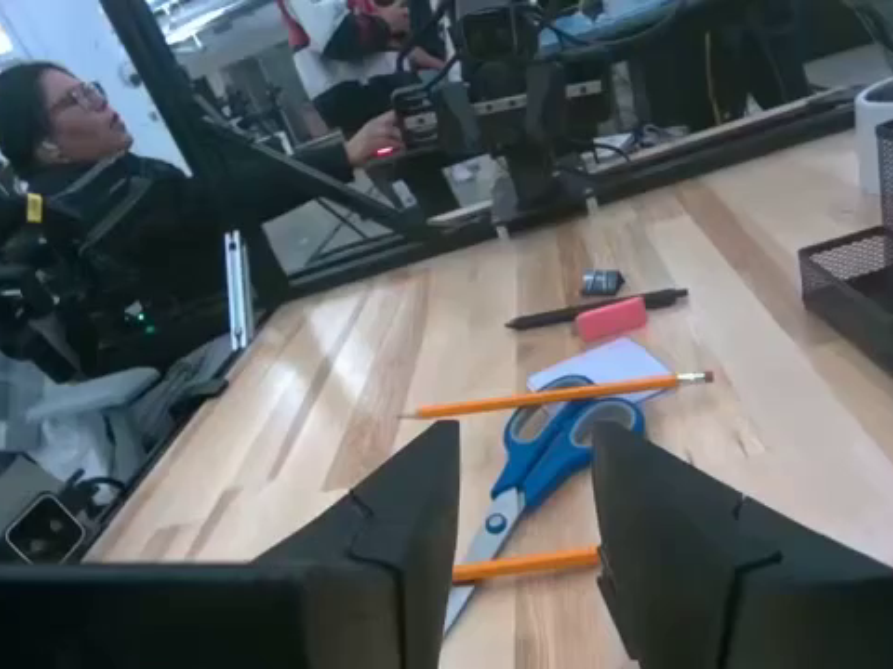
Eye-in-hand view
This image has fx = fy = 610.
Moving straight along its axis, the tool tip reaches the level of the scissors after 0.21 m.
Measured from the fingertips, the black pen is 0.37 m away.
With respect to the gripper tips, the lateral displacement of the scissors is 0.03 m to the right.
